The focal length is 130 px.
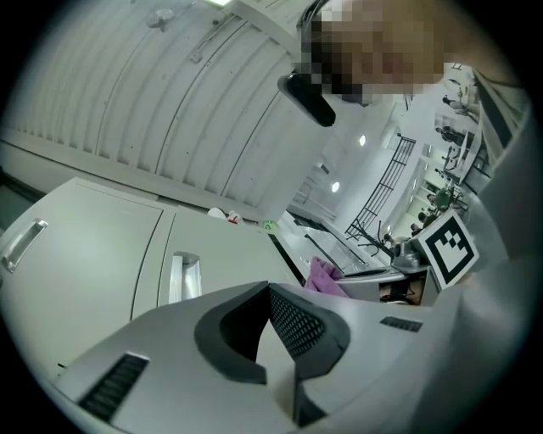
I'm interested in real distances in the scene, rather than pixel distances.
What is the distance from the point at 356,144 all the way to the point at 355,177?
1.427m

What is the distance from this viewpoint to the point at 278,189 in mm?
1445

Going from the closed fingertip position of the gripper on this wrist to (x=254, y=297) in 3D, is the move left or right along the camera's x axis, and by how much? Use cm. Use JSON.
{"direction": "left", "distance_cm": 2.0}

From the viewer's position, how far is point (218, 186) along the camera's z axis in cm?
130.6

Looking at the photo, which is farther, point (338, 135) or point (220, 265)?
point (338, 135)

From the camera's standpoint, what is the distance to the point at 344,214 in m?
5.145

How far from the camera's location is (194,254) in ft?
0.617

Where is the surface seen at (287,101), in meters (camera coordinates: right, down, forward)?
(0.166, -1.230, 1.081)

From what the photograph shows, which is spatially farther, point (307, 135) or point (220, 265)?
point (307, 135)

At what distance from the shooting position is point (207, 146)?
1046mm

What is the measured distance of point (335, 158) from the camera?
3821mm

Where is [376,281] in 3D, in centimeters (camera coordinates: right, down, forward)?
(11.3, 7.1, 10.7)

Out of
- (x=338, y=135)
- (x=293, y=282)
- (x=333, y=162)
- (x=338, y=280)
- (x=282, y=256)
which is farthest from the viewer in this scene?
(x=333, y=162)

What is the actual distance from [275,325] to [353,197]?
605.3cm

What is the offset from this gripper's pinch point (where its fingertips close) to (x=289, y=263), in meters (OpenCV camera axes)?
(0.046, 0.084, 0.253)

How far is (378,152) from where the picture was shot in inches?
165.31

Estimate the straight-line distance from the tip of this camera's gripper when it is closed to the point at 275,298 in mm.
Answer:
24

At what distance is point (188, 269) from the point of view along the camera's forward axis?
0.158m

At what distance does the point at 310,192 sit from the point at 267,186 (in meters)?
2.936

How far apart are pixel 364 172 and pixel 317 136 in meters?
4.965

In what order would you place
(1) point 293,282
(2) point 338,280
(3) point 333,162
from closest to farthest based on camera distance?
(2) point 338,280 < (1) point 293,282 < (3) point 333,162

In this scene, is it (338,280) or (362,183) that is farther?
(362,183)

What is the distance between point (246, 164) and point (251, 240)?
1170mm

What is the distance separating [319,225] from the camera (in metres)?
4.535

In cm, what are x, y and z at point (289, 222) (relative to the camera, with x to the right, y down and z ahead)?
(32.6, 10.3, 227.7)

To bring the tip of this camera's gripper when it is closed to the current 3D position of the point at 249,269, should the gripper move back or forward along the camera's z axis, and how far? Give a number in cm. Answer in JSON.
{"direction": "forward", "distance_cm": 13.2}

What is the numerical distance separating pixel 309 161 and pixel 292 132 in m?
0.389
